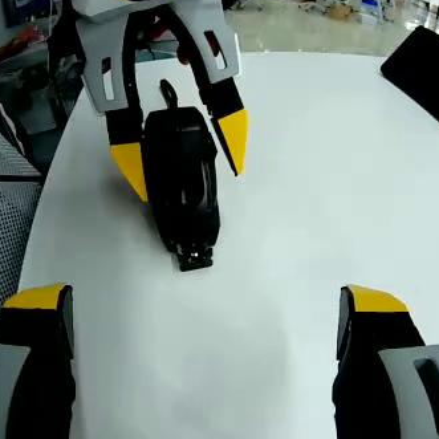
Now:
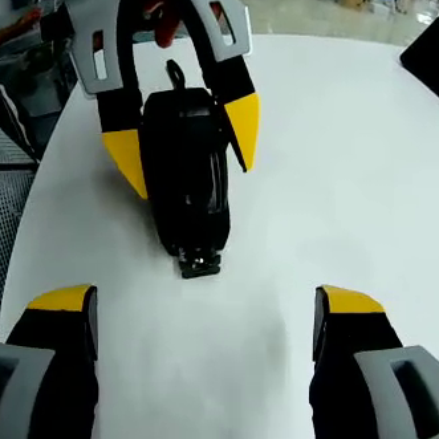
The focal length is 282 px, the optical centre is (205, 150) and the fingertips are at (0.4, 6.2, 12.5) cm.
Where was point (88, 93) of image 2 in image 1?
[98, 111]
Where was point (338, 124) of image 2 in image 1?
[321, 133]
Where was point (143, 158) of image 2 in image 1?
[145, 167]
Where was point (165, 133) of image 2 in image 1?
[162, 145]
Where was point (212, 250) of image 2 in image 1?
[204, 245]
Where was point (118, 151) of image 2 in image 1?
[124, 162]
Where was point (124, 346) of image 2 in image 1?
[126, 340]
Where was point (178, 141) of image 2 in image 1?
[174, 151]
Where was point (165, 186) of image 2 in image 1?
[162, 190]
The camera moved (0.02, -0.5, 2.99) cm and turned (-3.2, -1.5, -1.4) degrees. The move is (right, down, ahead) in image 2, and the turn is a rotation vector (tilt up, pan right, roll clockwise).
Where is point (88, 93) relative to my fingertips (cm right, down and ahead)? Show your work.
Same point in image 1: (98, 111)
Lens distortion: too large to triangulate
Depth ≈ 14.2 cm
Right of the camera ≈ -6.4 cm
Down from the camera ≈ -3.1 cm
From the fingertips = (right, down, depth) - fingertips = (-6.4, -3.1, 14.2) - (0.4, 6.2, 12.5) = (-6.8, -9.3, 1.7) cm
If I closed now, would that point be between the fingertips? no
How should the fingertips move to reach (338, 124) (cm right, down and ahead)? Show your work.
Same point in image 1: (321, 133)
Lens distortion: too large to triangulate
Depth ≈ 27.7 cm
Right of the camera ≈ 14.3 cm
Down from the camera ≈ -2.8 cm
From the fingertips = (right, down, depth) - fingertips = (14.3, -2.8, 27.7) - (0.4, 6.2, 12.5) = (13.9, -9.0, 15.2) cm
If I closed now, would that point be between the fingertips? no
